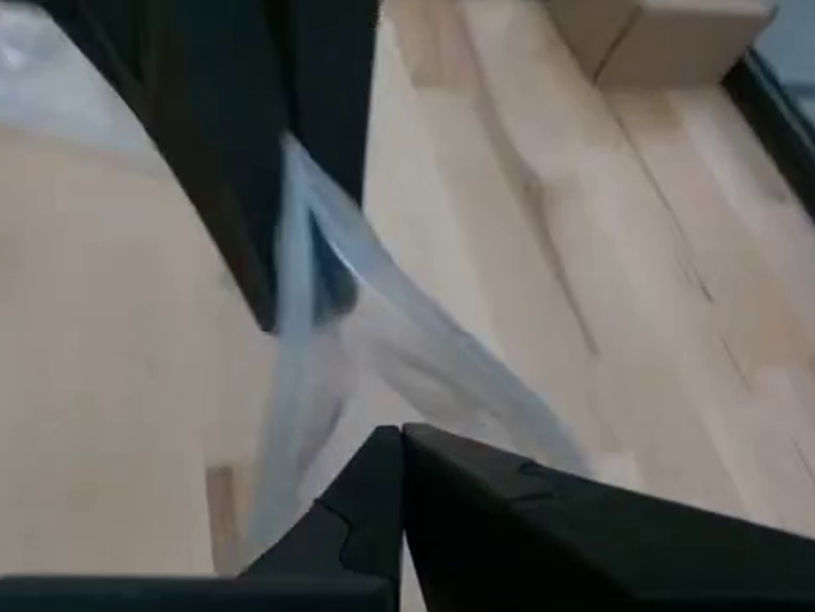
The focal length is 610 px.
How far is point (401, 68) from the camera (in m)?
0.352
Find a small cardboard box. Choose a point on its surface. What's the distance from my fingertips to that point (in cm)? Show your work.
Where the fingertips would meet: pixel (400, 445), depth ≈ 10.9 cm
Small cardboard box: pixel (646, 44), depth ≈ 36.2 cm
Ahead = object depth - fingertip depth = 36.2 - 10.9 = 25.3 cm
Right of the fingertips ≈ 17.3 cm
Down from the fingertips ≈ -19.7 cm
Straight-line distance = sqrt(ahead^2 + right^2 + down^2) = sqrt(25.3^2 + 17.3^2 + (-19.7)^2) = 36.4 cm
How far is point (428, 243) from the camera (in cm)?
29.2
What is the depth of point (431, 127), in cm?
33.3
